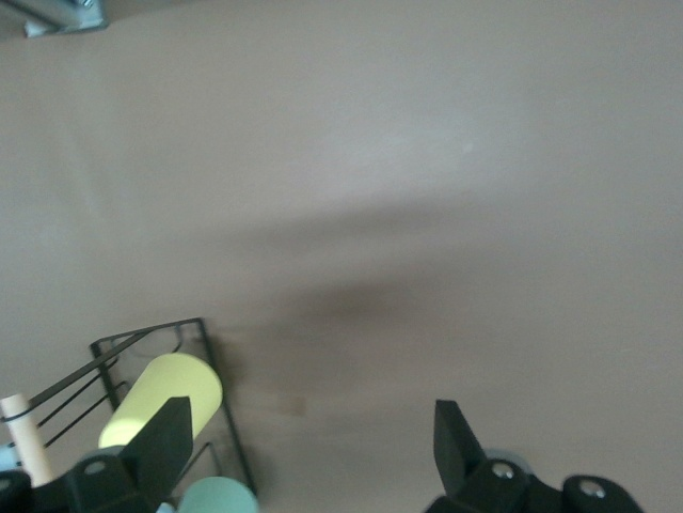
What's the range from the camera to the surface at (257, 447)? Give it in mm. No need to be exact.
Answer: 469
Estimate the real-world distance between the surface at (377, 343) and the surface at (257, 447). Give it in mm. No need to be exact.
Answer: 186
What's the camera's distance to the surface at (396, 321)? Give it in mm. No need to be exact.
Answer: 429
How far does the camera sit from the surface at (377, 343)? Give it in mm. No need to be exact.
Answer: 435
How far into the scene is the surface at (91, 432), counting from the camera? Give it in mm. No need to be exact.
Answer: 481
